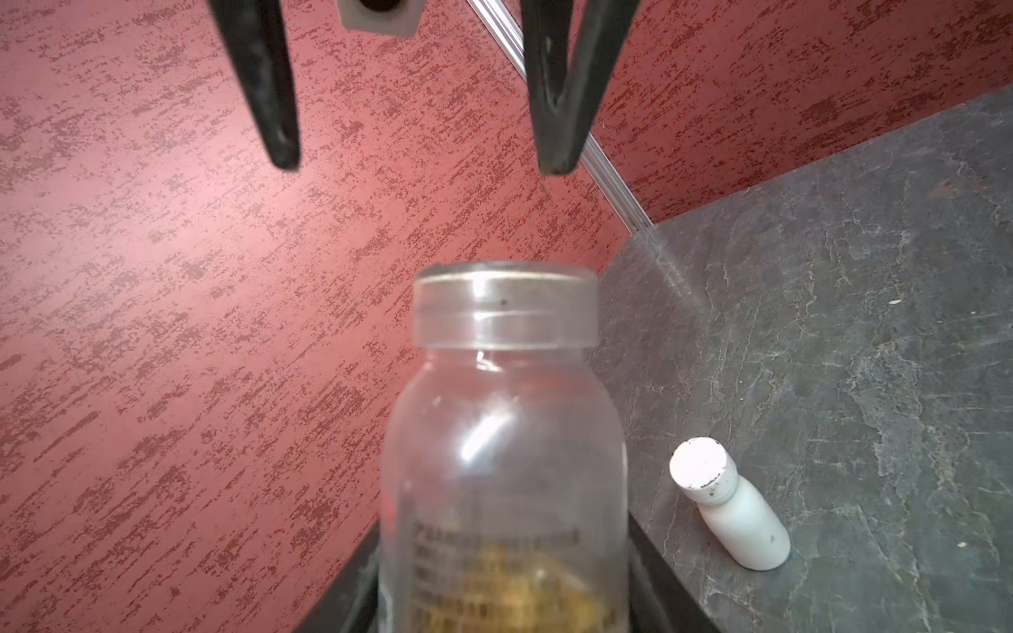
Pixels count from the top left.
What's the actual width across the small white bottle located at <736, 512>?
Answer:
3.2 centimetres
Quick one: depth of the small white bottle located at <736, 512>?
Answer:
19.1 centimetres
